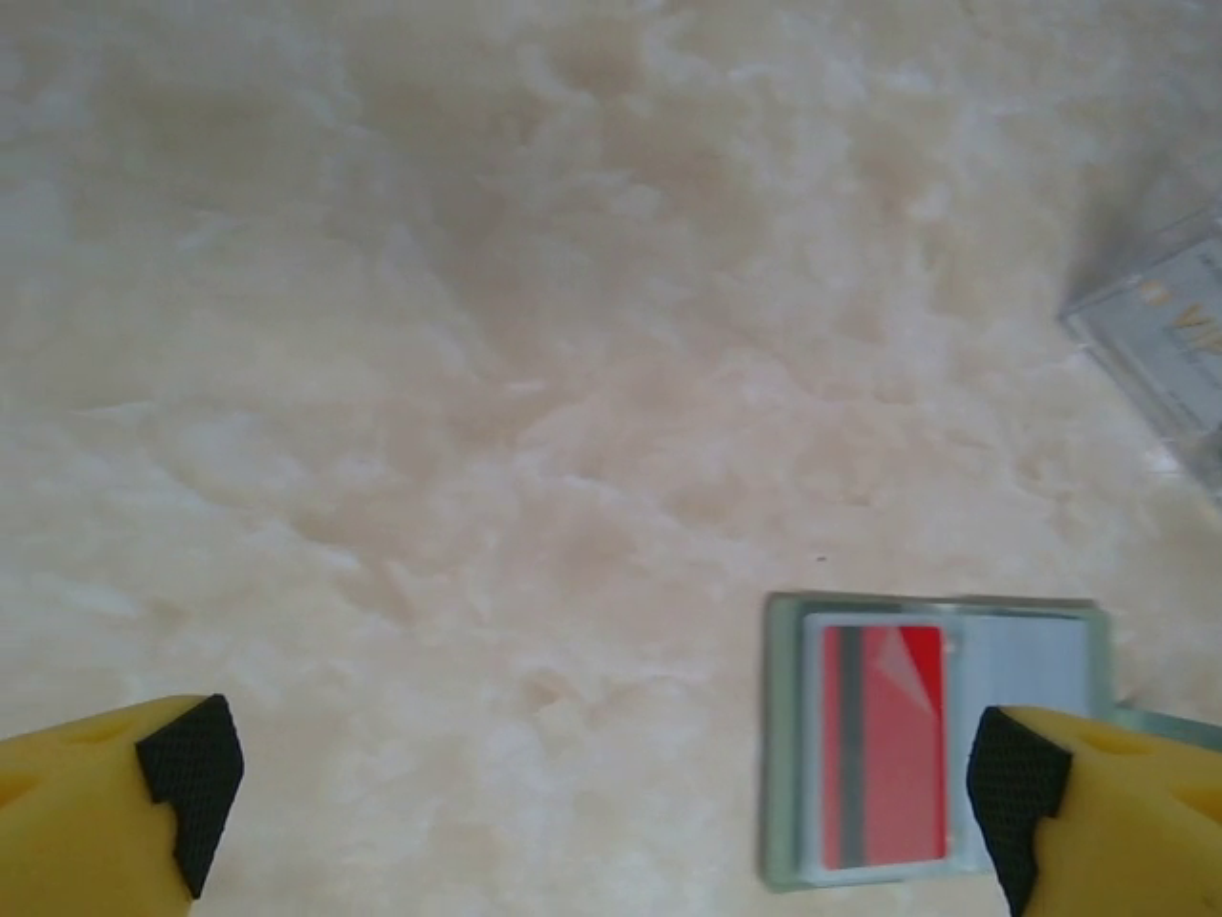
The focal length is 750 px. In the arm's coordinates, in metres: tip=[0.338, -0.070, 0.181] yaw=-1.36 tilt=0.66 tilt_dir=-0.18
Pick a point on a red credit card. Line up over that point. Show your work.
Red credit card: at (884, 686)
Where the gripper would land: (462, 637)
Gap right in the image ≈ 0.155 m
Gap up in the image ≈ -0.019 m
Image right, in the arm's axes = (cos(yaw), sin(yaw)) = (cos(-1.36), sin(-1.36)) = (0.209, -0.978)
Image up, in the arm's axes = (-sin(yaw), cos(yaw)) = (0.978, 0.209)
Move = gap right × image right + gap up × image up = 0.155 × (0.209, -0.978) + (-0.019) × (0.978, 0.209) = (0.014, -0.156) m
Target = tip + move = (0.338, -0.070) + (0.014, -0.156) = (0.352, -0.226) m
Length of the move = √(0.014² + (-0.156)²) = 0.157 m
Lined up already (within 0.02 m)? 0.157 ≥ 0.02, so no
